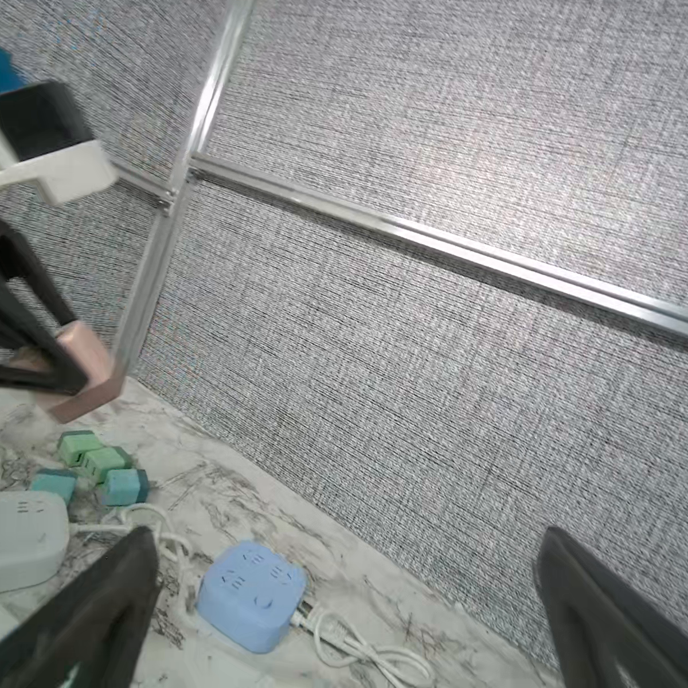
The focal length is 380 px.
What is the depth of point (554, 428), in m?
0.53
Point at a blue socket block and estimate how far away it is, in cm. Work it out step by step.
Location: (254, 589)
Edges: (208, 569), (290, 617)
Size in the image = √((290 - 208)² + (617 - 569)²) = 95 px
Physical size ≈ 9.9 cm
Distance = focal length · physical size / size in the image = 380 · 9.9 / 95 = 39.6 cm
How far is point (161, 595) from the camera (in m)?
0.40
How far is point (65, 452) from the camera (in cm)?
53.2
